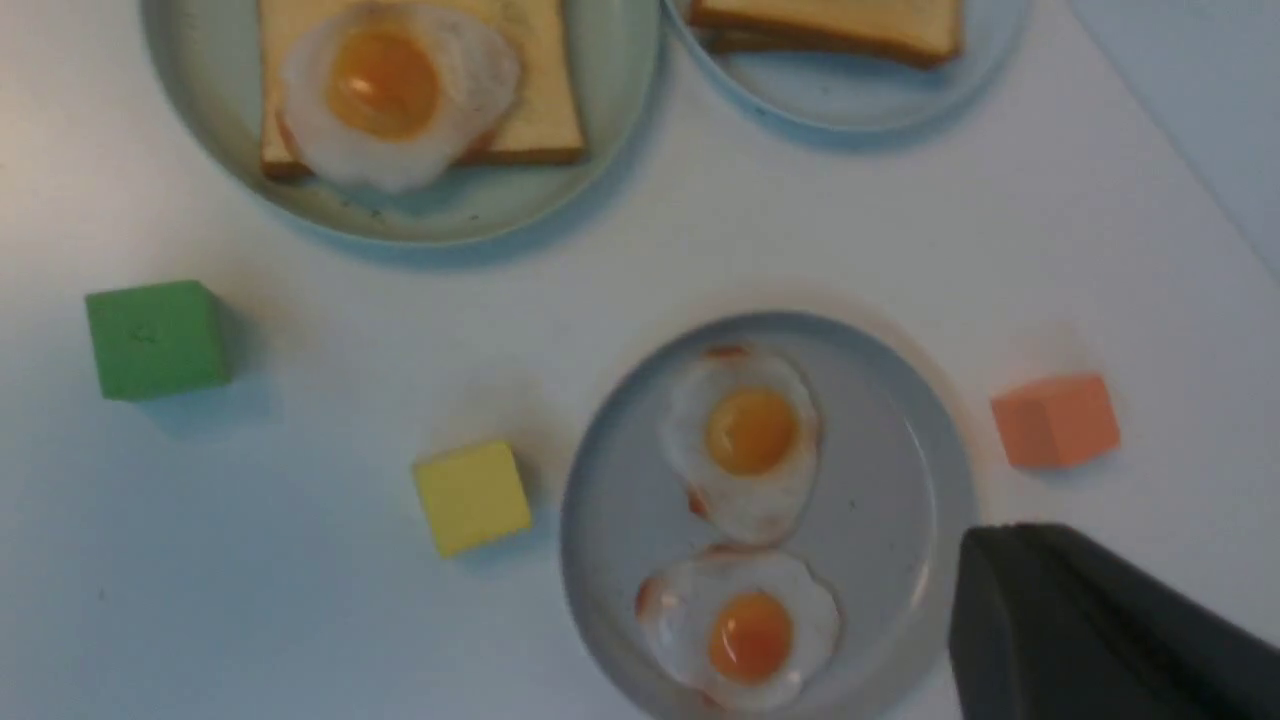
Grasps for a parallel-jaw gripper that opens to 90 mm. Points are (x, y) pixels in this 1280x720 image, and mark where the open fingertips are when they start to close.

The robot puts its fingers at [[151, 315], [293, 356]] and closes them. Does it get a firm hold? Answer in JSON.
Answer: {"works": false, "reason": "finger_hits_object"}

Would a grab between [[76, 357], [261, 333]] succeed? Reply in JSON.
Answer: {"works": true}

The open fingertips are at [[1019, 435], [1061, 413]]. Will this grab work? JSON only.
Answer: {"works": false, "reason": "too_narrow"}

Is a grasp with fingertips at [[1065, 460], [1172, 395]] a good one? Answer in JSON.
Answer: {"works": false, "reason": "finger_hits_object"}

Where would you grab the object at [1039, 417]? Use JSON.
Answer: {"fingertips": [[1004, 357], [1049, 492]]}

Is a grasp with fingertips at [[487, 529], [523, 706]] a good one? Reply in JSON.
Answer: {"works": false, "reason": "finger_hits_object"}

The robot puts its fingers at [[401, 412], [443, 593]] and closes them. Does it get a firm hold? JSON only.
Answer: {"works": true}

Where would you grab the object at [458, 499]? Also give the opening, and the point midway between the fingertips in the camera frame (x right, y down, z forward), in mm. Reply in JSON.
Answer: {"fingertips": [[391, 515], [537, 467]], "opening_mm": 57, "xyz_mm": [-73, 44, 345]}

